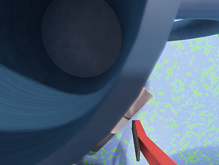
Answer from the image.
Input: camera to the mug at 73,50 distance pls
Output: 9.4 centimeters
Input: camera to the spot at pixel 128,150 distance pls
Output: 11.9 centimeters
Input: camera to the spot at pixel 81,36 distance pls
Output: 9.1 centimeters
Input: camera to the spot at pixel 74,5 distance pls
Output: 8.7 centimeters
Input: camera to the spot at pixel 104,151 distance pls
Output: 12.1 centimeters
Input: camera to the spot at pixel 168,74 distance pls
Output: 9.7 centimeters
